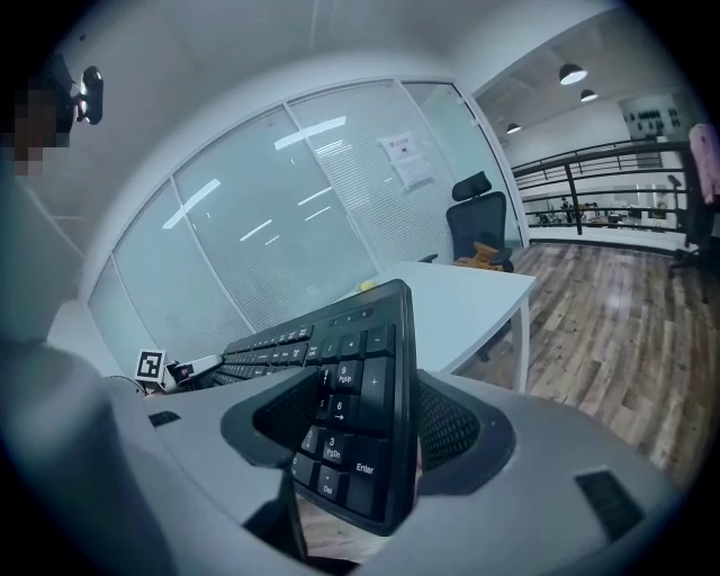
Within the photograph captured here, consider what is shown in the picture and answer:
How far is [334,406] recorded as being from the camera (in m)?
0.081

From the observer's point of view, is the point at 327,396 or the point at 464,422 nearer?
the point at 464,422

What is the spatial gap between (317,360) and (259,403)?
0.054 metres

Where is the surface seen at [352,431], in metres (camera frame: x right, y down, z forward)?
(-0.004, 0.071, 0.068)

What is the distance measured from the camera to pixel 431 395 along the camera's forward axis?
6.8 cm

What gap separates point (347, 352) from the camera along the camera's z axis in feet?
0.321

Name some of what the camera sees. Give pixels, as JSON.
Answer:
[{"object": "paper notice", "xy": [403, 152]}]

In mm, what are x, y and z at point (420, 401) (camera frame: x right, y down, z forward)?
(30, 59, 75)

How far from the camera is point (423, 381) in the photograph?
76mm

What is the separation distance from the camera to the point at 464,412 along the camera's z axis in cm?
4.8

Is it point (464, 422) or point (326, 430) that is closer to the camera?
point (464, 422)

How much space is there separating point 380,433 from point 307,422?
0.138 ft

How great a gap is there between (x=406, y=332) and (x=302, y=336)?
0.079 m

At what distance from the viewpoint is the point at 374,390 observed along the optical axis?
0.255 feet

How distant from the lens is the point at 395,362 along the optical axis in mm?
86

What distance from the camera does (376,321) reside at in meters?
0.105
